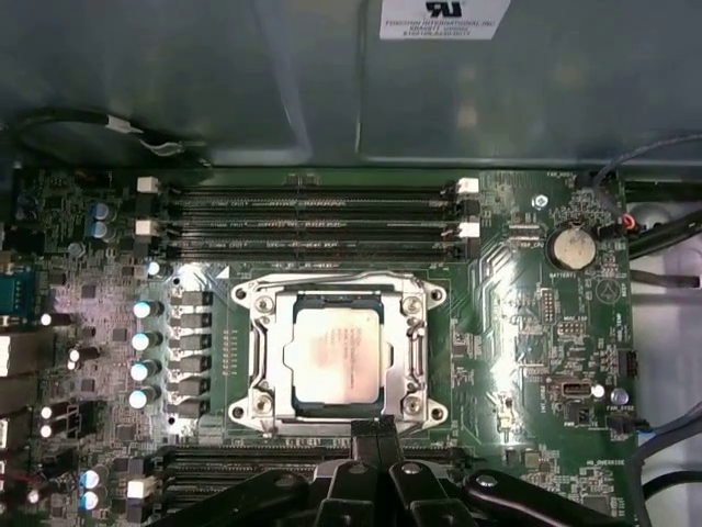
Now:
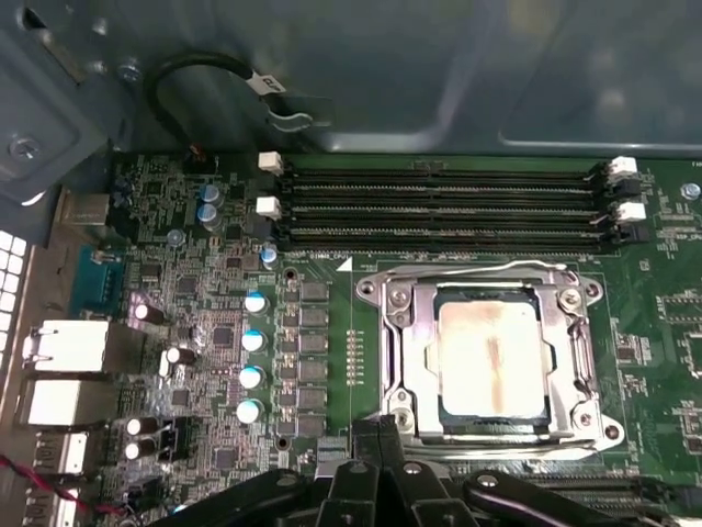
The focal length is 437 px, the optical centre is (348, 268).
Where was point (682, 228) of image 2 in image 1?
[527, 237]
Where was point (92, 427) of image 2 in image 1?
[13, 414]
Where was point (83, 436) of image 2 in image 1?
[4, 421]
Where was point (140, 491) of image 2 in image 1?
[54, 461]
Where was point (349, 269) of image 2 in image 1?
[227, 276]
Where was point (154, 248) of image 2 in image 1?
[58, 258]
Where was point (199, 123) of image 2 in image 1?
[81, 150]
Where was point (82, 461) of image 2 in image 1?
[6, 440]
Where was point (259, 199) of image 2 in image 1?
[138, 222]
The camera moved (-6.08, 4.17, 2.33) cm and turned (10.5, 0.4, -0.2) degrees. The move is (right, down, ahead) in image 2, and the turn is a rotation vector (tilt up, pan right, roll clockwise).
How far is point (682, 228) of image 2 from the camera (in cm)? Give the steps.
Match in image 1: (527, 237)
Lens distortion: small
Corrected for the turn = (527, 237) rotated by (-10.5, -0.4, 0.2) degrees = (524, 318)
Disparity in x = 524 - 682 = -158 px
Pixels from centre = 524 - 348 = 176 px
Depth = (focal length · move right - pixels from centre · move ahead) / disparity = (437 · (-6.08) - 176 · 2.33) / (-158) = (-2656.96 - 410.08) / (-158) = -3067.04 / (-158) = 19.4 cm
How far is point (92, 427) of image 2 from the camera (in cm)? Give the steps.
Match in image 1: (13, 414)
Lens distortion: small
Corrected for the turn = (13, 414) rotated by (-10.5, -0.4, 0.2) degrees = (-21, 510)
Disparity in x = -21 - 92 = -113 px
Pixels from centre = -21 - 348 = -369 px
Depth = (focal length · move right - pixels from centre · move ahead) / disparity = (437 · (-6.08) - (-369) · 2.33) / (-113) = (-2656.96 - (-859.77)) / (-113) = -1797.19 / (-113) = 15.9 cm
